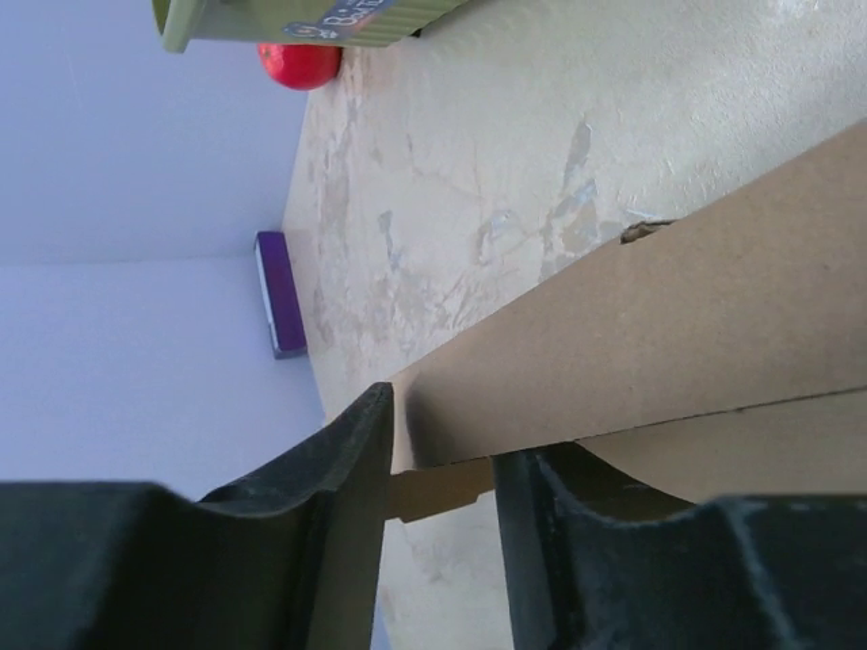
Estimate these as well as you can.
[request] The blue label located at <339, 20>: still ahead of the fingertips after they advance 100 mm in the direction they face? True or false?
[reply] true
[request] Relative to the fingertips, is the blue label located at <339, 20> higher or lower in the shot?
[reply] higher
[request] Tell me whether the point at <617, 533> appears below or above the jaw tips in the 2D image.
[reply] below
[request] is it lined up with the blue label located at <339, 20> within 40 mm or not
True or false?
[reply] false
